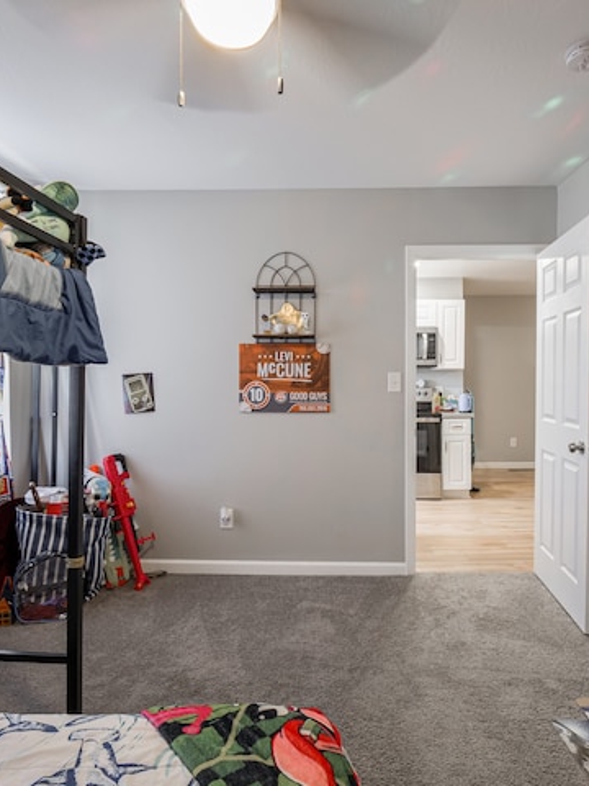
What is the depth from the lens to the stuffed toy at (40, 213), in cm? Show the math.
Edges: (20, 213), (76, 213)
Real span parallel to the image plane ≈ 18.7 cm
Span in pixels = 76 − 20 = 56 px
Focal length ≈ 490 px
Distance = focal length × real span / span in pixels = 490 × 18.7 / 56 = 163.6 cm
